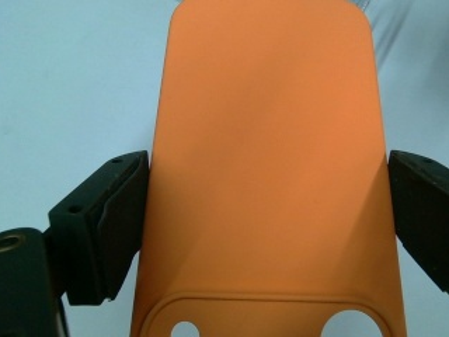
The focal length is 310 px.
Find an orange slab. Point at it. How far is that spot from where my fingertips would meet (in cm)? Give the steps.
Where the fingertips would meet: pixel (275, 174), depth ≈ 11.2 cm
Orange slab: pixel (267, 174), depth ≈ 8.6 cm
Ahead = object depth - fingertip depth = 8.6 - 11.2 = -2.6 cm
Right of the fingertips ≈ -0.5 cm
Down from the fingertips ≈ 0.0 cm
Total distance = √(ahead² + right² + down²) = √((-2.6)² + (-0.5)² + 0.0²) = 2.6 cm
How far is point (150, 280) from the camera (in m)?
0.078
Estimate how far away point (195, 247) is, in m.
0.080
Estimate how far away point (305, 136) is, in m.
0.089
